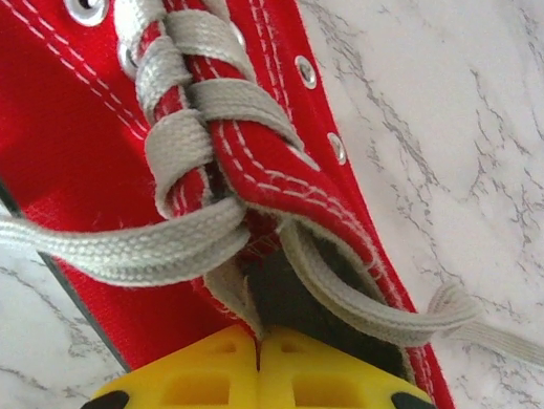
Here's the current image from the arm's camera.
Prompt: If you measured from the camera, how much farther would point <390, 65> be than point <185, 90>?
Response: 9.4 cm behind.

Prompt: Camera-to-point <522, 184> range?
Response: 18.8 cm.

Prompt: Tell me the distance between the camera and point <438, 255>.
Response: Looks like 16.4 cm.

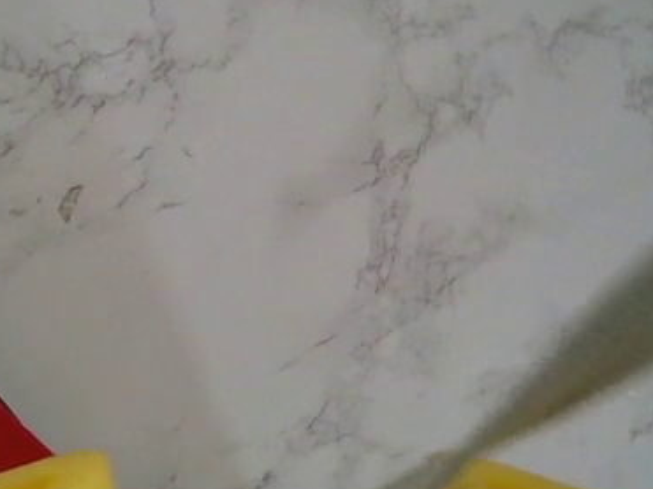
Prompt: If you measured from the camera, how much farther would point <171, 152> be than point <88, 481>?
Response: 16.3 cm behind.

Prompt: Camera-to-point <359, 160> range?
Response: 28.7 cm.

Prompt: Tell me the distance between the camera and point <206, 379>.
Response: Looks like 21.1 cm.

